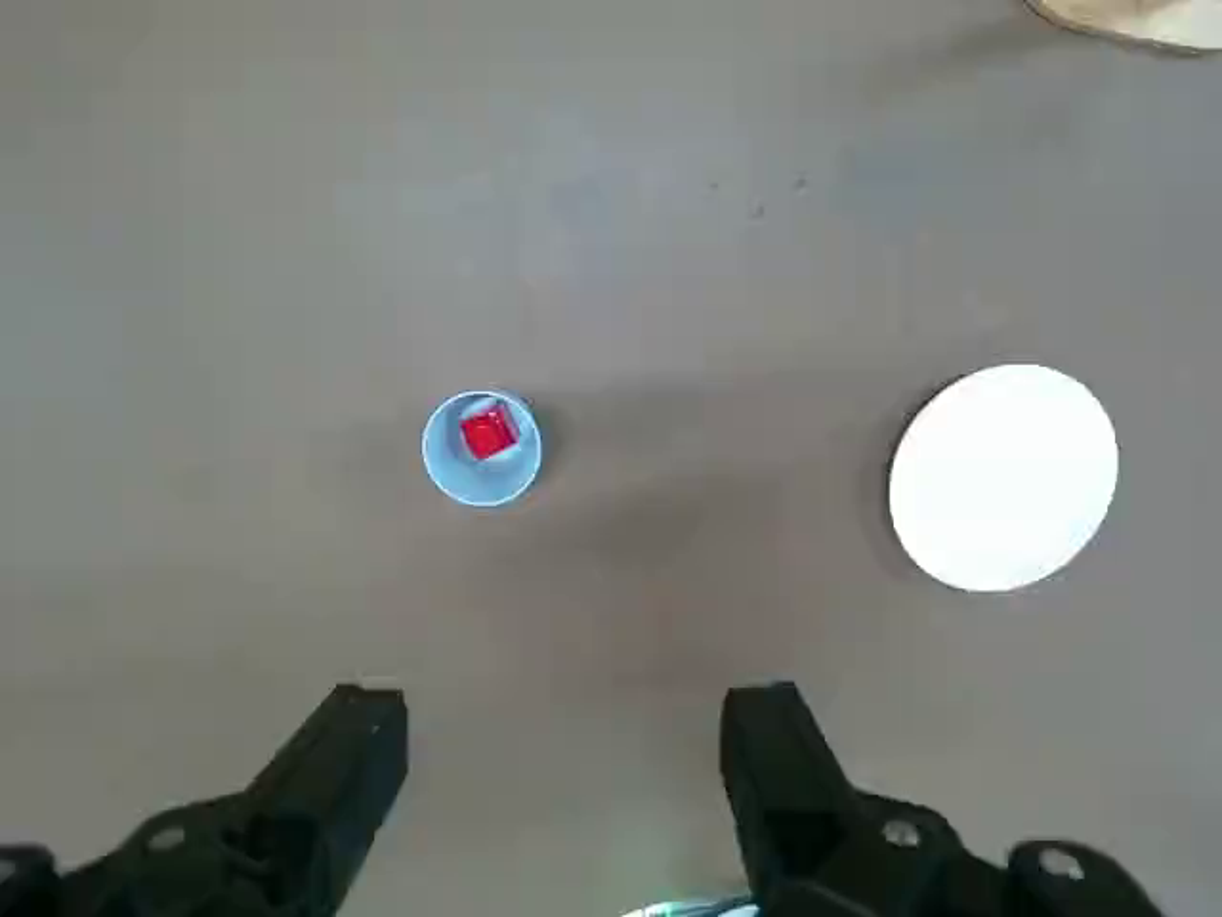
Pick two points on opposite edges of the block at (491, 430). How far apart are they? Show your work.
Actual size: about 3.4 cm
Opposite edges: (465, 443), (510, 422)
Size in the image = sqrt((510 - 465)^2 + (443 - 422)^2) = 50 px
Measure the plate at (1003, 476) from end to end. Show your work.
Actual size: about 18.4 cm
Opposite edges: (1003, 365), (1003, 591)
Size in the image = 591 - 365 = 226 px
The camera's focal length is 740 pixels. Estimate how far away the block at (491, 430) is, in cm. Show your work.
Depth = focal length * actual size / size in the image = 740 * 3.4 / 50 = 50.3 cm
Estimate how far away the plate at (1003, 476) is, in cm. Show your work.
Depth = focal length * actual size / size in the image = 740 * 18.4 / 226 = 60.2 cm
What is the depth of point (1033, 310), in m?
0.56
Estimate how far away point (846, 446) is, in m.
0.58
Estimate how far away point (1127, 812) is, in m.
0.68
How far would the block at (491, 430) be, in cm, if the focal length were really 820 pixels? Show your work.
Depth = focal length * actual size / size in the image = 820 * 3.4 / 50 = 55.8 cm
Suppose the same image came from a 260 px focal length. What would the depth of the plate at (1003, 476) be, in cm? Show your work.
Depth = focal length * actual size / size in the image = 260 * 18.4 / 226 = 21.2 cm
